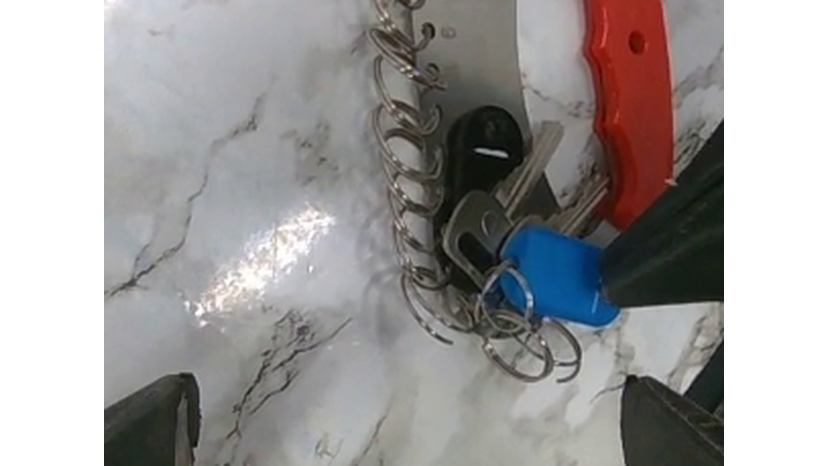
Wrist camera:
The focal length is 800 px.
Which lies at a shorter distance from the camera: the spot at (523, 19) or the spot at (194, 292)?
spot at (194, 292)
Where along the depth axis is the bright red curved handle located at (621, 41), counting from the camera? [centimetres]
23.6
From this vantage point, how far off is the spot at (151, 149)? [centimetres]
17.2
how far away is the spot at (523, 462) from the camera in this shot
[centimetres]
22.6
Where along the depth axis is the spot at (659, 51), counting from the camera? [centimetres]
24.4
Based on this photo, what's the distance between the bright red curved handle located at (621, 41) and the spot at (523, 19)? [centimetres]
3.2
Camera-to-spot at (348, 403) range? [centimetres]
19.6
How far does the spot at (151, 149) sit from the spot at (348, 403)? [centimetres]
7.6
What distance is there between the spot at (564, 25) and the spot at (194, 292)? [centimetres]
13.0
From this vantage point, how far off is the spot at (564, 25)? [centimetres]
23.4
